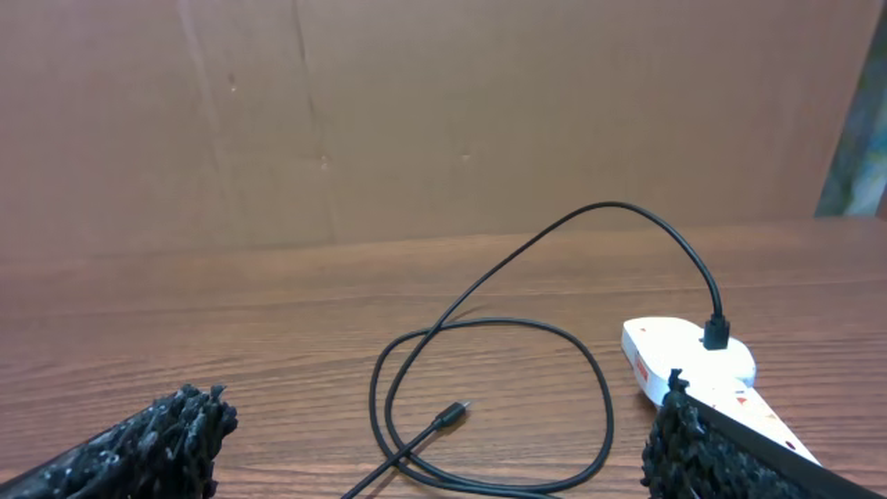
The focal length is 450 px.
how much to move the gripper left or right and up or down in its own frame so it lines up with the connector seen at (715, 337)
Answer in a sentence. You'd move 17.6 centimeters right and 9.9 centimeters down.
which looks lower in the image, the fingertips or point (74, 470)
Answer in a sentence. In the image, point (74, 470) appears lower than the fingertips.
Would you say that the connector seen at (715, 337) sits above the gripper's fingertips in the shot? Yes.
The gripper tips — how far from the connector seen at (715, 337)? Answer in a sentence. It's 26.1 centimeters.
